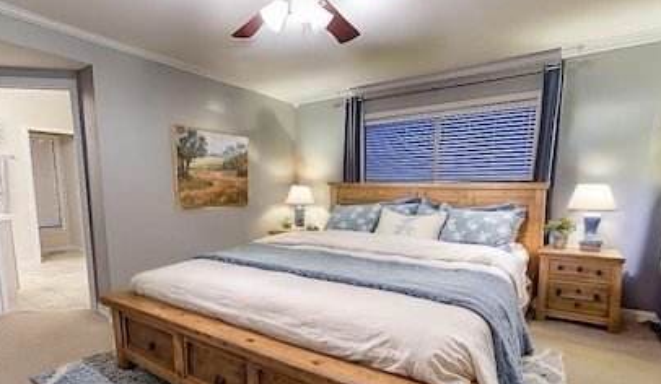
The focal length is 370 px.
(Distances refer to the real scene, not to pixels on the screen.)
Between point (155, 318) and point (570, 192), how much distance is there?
3651mm

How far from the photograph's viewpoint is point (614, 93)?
345 cm

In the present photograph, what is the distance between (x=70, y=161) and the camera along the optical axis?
260 inches

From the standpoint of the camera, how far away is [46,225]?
624 cm

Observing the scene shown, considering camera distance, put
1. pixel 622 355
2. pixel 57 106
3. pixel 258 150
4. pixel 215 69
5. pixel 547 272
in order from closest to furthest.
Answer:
pixel 622 355
pixel 547 272
pixel 215 69
pixel 258 150
pixel 57 106

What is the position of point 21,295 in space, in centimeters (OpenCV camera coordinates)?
(-354, 119, 377)

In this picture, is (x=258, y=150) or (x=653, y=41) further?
(x=258, y=150)

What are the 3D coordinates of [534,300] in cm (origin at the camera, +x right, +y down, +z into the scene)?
(187, 103, 346)

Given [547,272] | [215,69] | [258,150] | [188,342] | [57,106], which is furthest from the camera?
[57,106]

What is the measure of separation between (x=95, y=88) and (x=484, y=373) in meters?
3.43

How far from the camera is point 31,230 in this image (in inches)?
216

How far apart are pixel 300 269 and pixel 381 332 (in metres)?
0.87

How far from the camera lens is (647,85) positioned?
3.33m

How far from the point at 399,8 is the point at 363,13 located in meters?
0.25

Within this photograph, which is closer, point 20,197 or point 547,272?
point 547,272

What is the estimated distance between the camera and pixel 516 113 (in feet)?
12.5

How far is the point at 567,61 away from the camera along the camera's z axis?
3618mm

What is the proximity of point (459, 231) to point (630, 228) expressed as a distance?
4.87ft

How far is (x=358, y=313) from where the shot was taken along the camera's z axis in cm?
152

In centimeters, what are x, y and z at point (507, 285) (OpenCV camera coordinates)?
(105, 58, 224)

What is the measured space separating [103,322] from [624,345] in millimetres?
4263

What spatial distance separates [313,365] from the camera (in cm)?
140

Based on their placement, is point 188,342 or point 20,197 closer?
point 188,342
